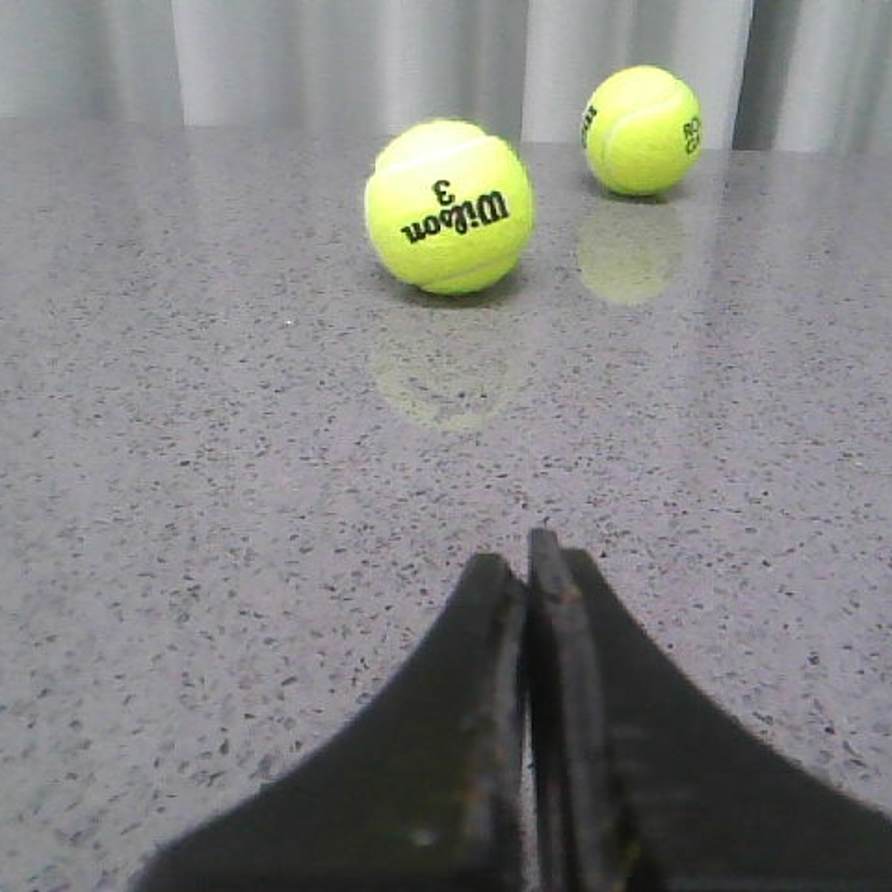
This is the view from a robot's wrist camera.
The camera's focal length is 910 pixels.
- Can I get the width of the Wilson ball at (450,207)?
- 6.5 cm
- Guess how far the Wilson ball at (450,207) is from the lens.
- 33.9 cm
